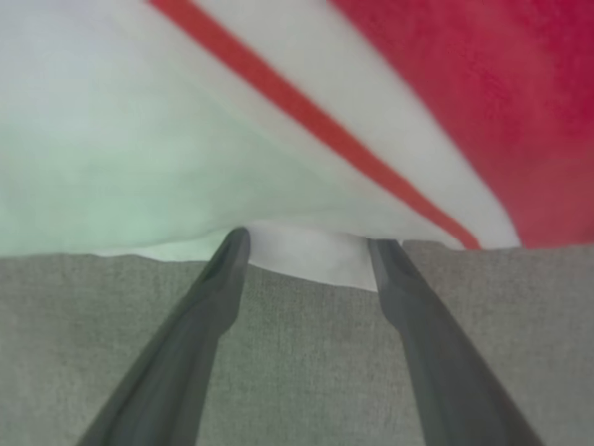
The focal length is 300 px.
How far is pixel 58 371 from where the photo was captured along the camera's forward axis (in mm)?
110

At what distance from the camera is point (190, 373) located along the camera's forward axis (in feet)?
0.21

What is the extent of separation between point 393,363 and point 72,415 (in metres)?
0.12

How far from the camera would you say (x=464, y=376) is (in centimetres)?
5.5

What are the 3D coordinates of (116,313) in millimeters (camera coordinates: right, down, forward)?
(-57, 28, 100)

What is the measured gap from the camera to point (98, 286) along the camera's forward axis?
0.324ft

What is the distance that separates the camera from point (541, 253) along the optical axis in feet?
0.29

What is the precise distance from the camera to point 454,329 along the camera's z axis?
2.48 inches

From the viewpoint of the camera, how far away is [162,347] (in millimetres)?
66

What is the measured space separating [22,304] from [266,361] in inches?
3.25

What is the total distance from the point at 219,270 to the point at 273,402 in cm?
5.3

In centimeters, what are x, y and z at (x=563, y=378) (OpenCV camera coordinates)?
(9.7, 5.7, 10.0)

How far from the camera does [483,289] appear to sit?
9.1 centimetres

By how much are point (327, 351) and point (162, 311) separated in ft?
0.18

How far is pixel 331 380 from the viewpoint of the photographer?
0.10m

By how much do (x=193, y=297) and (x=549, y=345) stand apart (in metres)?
0.12

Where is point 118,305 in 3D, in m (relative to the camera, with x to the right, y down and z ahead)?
(-0.056, 0.026, 0.100)
